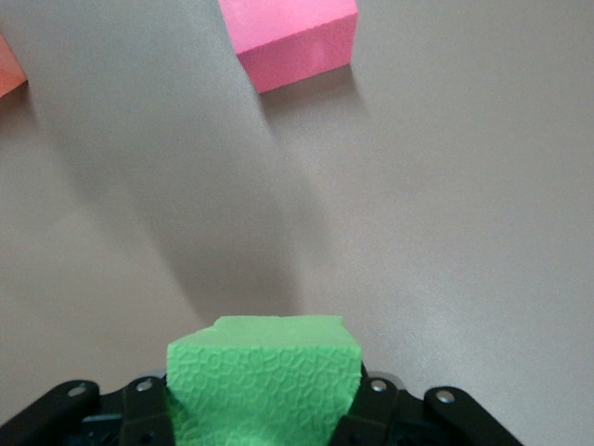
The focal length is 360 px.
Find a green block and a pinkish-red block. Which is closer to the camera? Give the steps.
Green block: pixel (254, 380), depth ≈ 11.0 cm
Pinkish-red block: pixel (288, 41), depth ≈ 17.0 cm
Depths: 11.0 < 17.0
Closer to the camera: green block
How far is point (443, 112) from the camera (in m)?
0.220
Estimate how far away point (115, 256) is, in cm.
23.7
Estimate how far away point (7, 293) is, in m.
0.243
